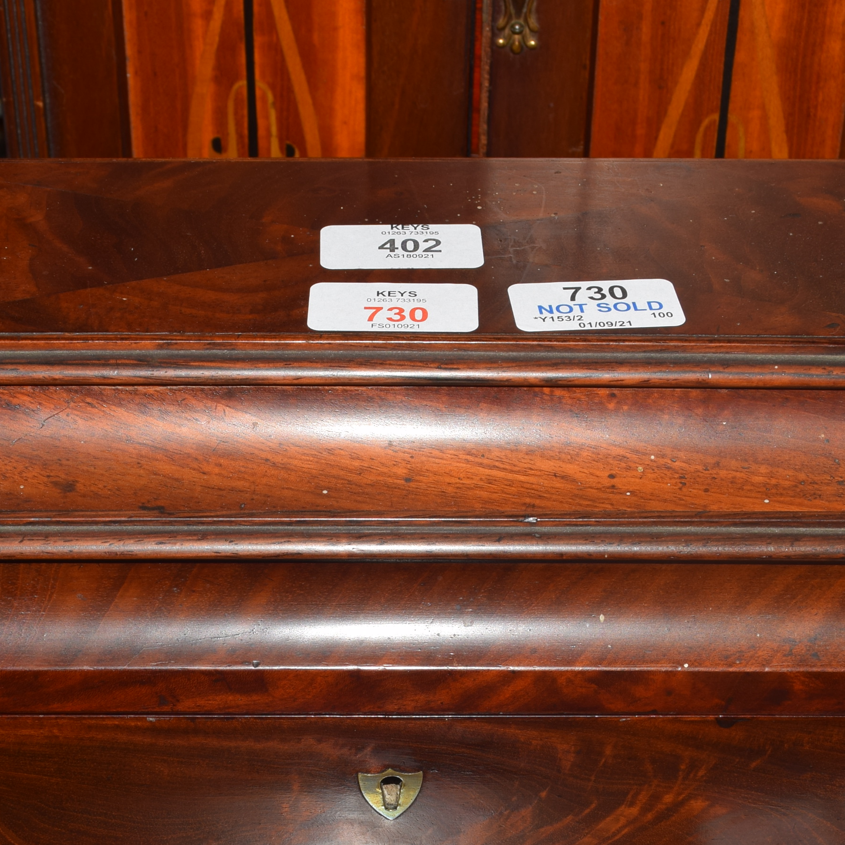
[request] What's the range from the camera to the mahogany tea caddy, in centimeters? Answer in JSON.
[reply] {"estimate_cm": 49.7}
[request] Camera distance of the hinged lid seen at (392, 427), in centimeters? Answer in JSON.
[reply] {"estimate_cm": 50.9}
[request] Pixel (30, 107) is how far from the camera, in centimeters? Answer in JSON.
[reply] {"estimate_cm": 77.0}
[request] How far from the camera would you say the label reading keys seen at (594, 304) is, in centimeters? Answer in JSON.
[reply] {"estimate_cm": 53.2}
